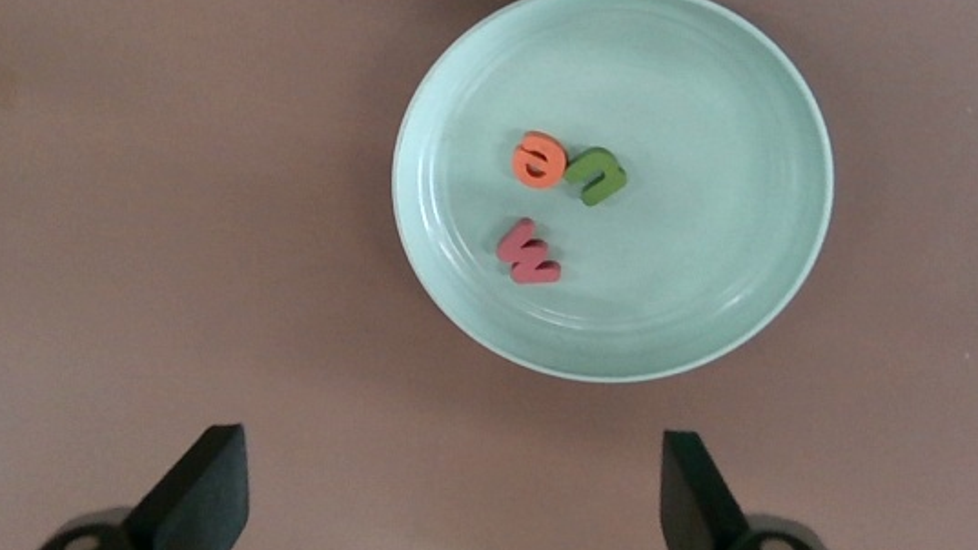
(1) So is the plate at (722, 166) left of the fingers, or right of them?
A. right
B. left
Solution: A
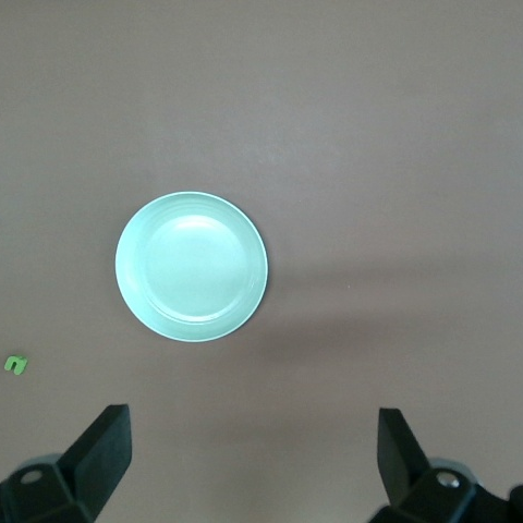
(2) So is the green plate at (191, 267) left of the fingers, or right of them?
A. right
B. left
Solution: B
